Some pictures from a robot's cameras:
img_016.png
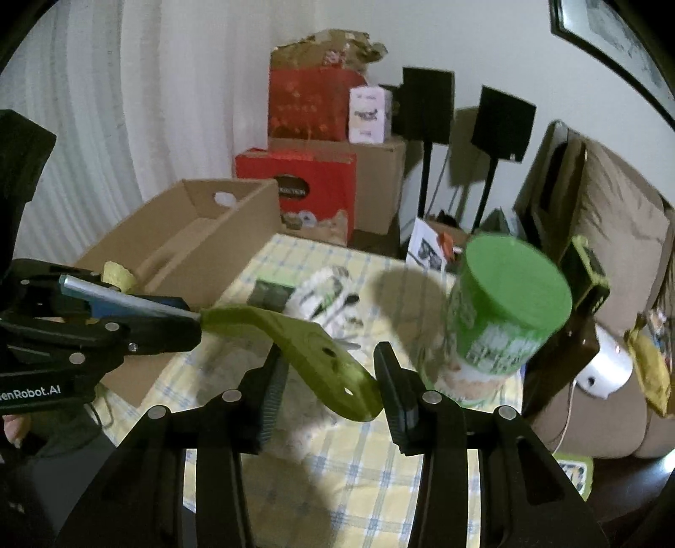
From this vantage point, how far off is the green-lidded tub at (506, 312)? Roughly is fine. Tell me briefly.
Maybe 13 cm.
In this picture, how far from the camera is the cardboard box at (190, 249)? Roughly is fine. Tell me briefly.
Around 25 cm.
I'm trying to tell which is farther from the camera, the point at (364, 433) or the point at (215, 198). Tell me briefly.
The point at (215, 198) is the more distant one.
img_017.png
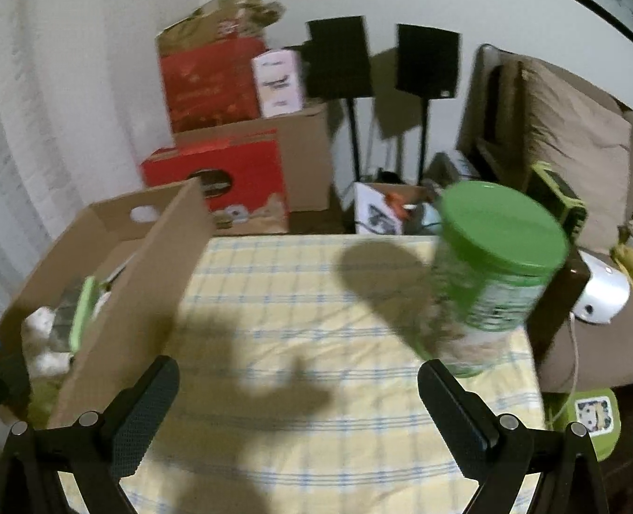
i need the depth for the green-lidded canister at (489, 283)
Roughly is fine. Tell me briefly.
The green-lidded canister at (489, 283) sits about 15 cm away.
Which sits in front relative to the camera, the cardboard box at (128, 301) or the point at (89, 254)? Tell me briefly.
The cardboard box at (128, 301) sits closer.
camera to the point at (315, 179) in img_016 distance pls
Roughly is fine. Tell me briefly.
The camera is 59 cm from the point at (315, 179) in img_016.
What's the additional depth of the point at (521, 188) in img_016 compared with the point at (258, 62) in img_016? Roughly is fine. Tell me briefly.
31 cm more distance.
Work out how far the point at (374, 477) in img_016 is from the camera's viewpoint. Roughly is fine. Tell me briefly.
Roughly 17 cm from the viewpoint.
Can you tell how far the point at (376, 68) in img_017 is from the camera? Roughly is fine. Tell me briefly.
Roughly 81 cm.
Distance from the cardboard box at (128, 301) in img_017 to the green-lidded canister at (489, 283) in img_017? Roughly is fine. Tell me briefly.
28 cm
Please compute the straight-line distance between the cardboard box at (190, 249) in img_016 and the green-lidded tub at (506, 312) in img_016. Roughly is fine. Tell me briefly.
About 29 cm apart.
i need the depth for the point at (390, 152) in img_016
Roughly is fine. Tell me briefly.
About 57 cm from the camera.
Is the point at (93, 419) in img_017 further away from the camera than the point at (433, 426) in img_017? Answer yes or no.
No
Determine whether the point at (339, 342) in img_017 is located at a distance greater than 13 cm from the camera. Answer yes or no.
Yes
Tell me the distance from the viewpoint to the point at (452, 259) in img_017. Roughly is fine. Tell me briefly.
Maybe 17 cm.
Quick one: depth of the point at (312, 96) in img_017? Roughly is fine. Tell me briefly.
The camera is 73 cm from the point at (312, 96) in img_017.
